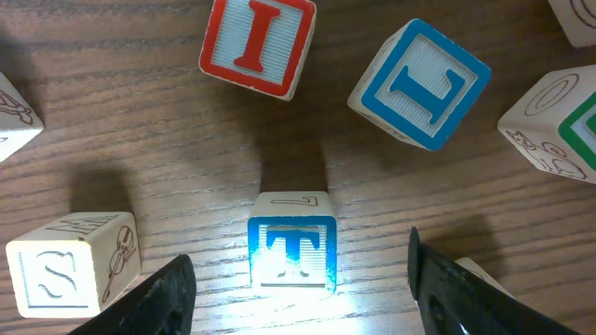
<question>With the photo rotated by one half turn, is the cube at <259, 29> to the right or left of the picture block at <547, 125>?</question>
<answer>right</answer>
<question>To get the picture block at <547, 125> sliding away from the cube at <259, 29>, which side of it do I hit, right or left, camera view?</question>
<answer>left</answer>
